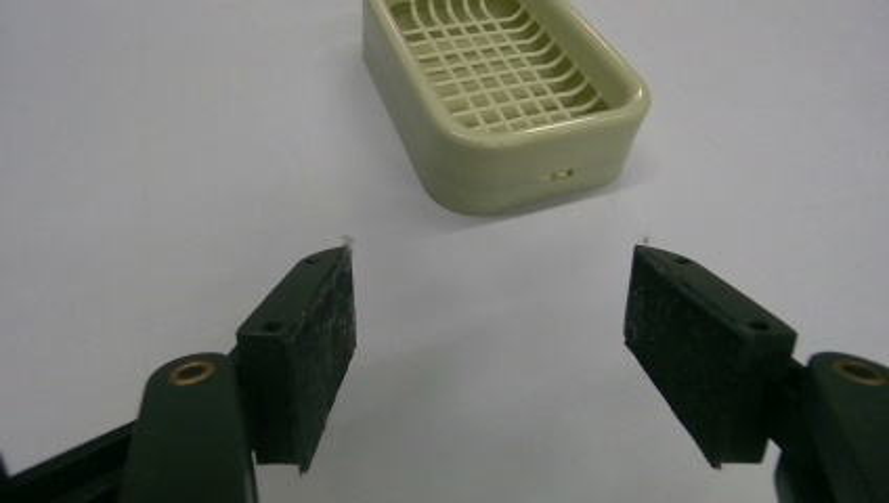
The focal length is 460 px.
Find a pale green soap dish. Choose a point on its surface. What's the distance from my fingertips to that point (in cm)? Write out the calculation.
Where the fingertips would meet: at (483, 281), depth: about 11.4 cm
Pale green soap dish: at (516, 99), depth: about 18.9 cm
Forward = object depth - fingertip depth = 18.9 - 11.4 = 7.5 cm
Right of the fingertips: about 2.0 cm
Down from the fingertips: about -7.1 cm
Distance = sqrt(forward^2 + right^2 + down^2) = sqrt(7.5^2 + 2.0^2 + (-7.1)^2) = 10.5 cm
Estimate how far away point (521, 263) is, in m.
0.157
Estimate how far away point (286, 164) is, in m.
0.175
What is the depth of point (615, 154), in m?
0.168
